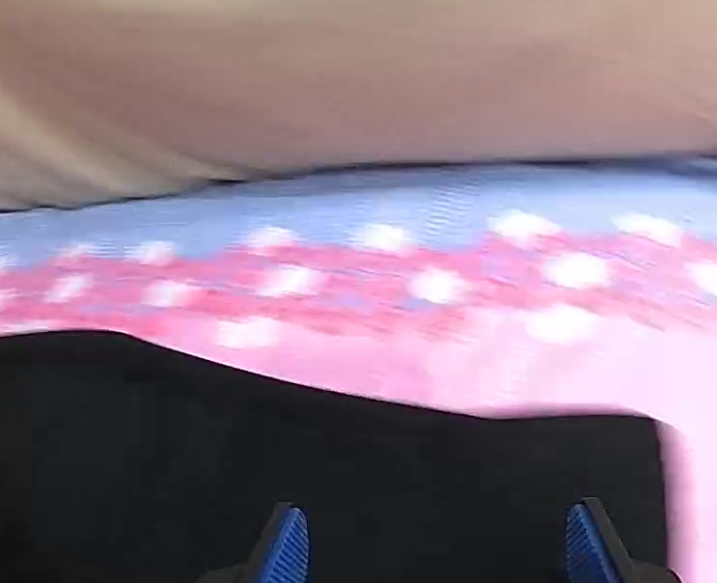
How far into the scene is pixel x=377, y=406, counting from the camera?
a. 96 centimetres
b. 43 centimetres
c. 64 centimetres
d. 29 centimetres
d
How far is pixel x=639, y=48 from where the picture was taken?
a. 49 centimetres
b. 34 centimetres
b
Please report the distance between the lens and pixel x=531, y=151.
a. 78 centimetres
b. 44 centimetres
b
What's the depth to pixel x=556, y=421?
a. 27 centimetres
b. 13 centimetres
a
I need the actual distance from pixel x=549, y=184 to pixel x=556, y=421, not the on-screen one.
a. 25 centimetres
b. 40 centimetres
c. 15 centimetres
a
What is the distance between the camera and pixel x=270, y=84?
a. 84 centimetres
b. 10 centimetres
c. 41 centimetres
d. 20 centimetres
c
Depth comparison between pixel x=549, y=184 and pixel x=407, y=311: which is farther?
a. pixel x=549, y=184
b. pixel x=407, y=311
a
